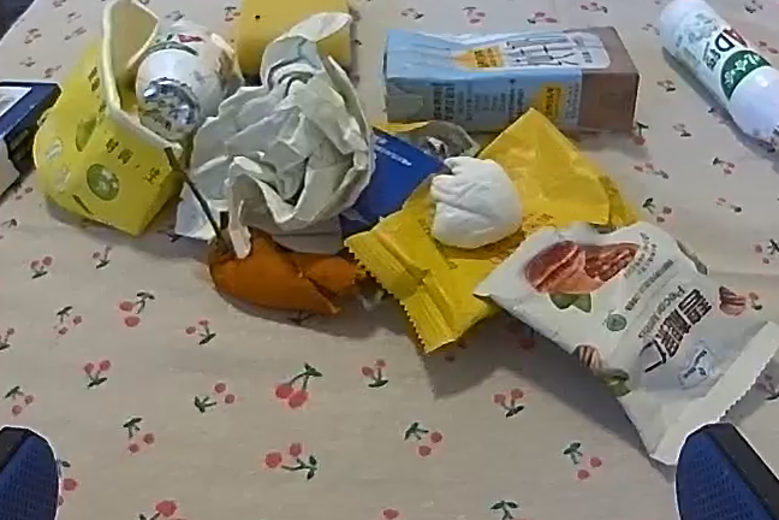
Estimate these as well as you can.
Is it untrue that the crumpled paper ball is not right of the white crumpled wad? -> no
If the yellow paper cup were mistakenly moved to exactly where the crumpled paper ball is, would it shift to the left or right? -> right
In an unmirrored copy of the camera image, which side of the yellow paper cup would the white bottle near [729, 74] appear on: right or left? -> right
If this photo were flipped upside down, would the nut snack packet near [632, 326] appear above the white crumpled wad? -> yes
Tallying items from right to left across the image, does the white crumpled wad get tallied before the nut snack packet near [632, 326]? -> no
